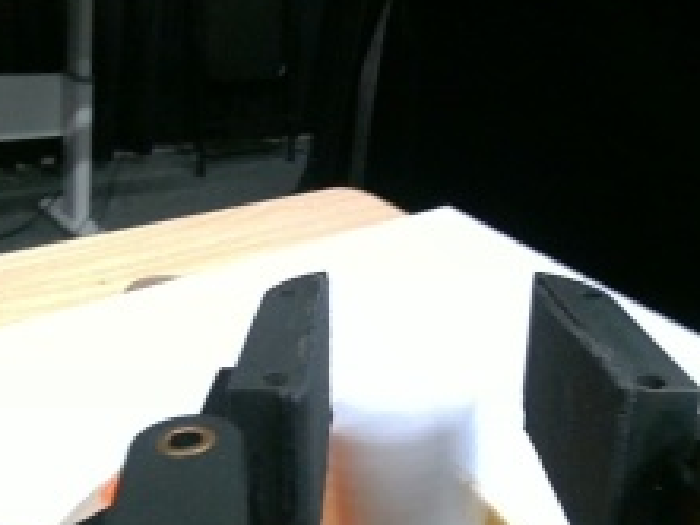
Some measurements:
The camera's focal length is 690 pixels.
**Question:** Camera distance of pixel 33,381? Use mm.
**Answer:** Close to 283 mm.

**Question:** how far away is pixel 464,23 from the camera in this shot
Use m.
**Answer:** Around 1.234 m.

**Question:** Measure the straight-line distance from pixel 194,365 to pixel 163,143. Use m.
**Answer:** Best guess: 2.074 m.

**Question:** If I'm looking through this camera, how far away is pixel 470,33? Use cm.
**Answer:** It's 122.6 cm away.

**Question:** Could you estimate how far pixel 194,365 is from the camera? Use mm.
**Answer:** I'd say 313 mm.

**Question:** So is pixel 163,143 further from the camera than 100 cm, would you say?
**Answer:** Yep

